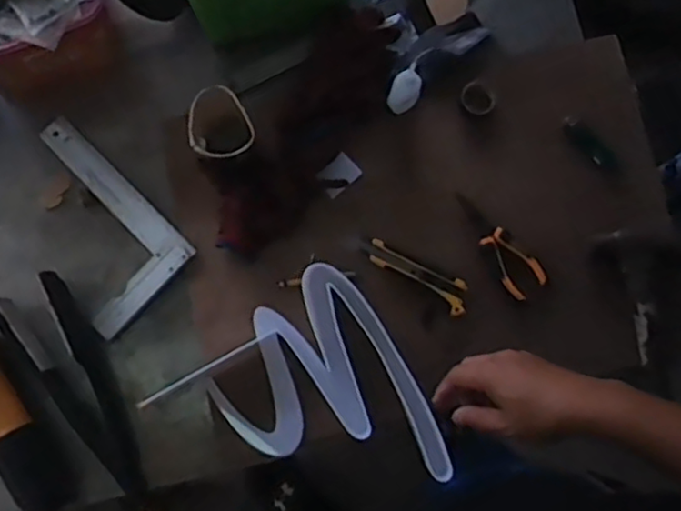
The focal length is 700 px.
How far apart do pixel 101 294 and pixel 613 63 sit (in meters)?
0.699

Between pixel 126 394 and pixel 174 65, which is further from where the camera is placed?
pixel 174 65

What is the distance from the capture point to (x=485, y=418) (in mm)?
637

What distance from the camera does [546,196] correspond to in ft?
2.770

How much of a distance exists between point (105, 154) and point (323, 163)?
27.3 centimetres

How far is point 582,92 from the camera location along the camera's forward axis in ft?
2.887

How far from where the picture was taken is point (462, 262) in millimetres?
835

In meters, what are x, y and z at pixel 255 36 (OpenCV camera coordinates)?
(-0.107, -0.275, 0.885)

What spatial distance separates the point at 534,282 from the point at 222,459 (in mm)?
430

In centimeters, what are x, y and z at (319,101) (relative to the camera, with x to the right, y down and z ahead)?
(-2.5, -18.9, 85.9)

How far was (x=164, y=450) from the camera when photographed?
83.6 centimetres

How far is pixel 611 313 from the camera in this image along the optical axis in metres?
0.823

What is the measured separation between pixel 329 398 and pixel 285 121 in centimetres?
33.2

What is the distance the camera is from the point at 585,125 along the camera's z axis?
876 millimetres

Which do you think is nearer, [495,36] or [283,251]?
[283,251]

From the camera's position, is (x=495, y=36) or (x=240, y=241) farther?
(x=495, y=36)

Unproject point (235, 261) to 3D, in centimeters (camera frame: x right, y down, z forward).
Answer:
(-12.5, 0.7, 83.2)

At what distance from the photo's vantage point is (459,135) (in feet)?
2.858

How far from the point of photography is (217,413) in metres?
0.821

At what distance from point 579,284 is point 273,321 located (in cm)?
36.6

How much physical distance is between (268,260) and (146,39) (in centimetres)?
36.5
